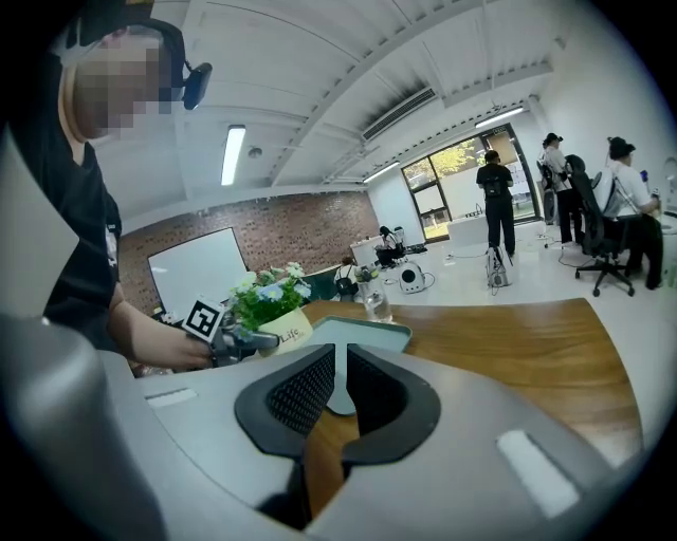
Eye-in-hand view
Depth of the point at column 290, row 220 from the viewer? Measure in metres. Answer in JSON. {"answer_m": 3.43}
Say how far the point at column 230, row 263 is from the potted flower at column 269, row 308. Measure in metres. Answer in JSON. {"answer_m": 2.06}
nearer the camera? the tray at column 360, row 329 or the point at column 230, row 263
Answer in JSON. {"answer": "tray at column 360, row 329"}
